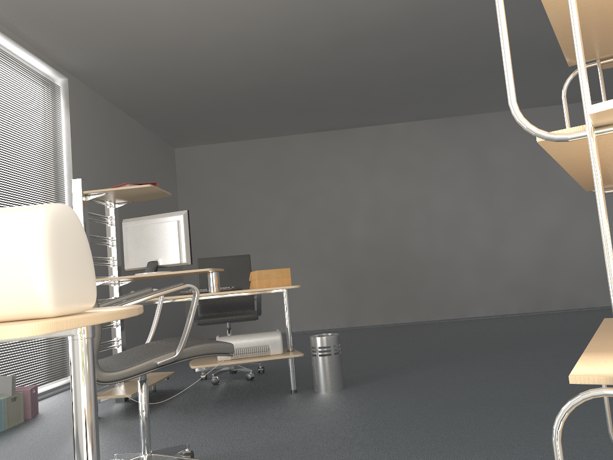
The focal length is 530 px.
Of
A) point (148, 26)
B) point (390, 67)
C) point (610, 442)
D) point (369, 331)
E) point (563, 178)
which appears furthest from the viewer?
point (563, 178)

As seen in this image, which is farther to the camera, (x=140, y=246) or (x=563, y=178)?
(x=563, y=178)

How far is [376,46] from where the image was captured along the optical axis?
5242 millimetres

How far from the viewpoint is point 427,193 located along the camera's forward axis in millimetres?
7860

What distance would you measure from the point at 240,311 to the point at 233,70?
252cm

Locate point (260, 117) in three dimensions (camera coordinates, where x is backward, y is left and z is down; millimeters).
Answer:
(-7140, 624, -1510)

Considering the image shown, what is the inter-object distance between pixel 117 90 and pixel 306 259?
11.7 ft

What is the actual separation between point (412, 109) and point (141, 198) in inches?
182

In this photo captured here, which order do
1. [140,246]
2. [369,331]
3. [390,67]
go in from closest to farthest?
[140,246], [390,67], [369,331]

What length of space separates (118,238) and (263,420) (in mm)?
1854

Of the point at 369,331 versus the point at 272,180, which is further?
the point at 272,180

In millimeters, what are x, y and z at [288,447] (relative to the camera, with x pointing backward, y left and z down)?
(-2450, 84, 1001)

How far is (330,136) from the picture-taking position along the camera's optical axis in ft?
26.5

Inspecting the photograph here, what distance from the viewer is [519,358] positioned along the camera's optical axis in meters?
4.19

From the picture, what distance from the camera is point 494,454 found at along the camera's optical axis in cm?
212

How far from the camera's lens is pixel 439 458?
83.7 inches

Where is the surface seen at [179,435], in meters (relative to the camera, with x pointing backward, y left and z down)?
(-2.82, 0.68, 1.09)

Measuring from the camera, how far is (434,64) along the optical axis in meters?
5.83

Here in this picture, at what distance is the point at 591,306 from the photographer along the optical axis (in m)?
7.51

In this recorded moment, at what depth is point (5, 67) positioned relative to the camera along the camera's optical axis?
14.2ft

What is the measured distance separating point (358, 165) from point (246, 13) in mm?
3907

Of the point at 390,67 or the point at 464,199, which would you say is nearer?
the point at 390,67

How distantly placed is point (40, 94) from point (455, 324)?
5605 millimetres
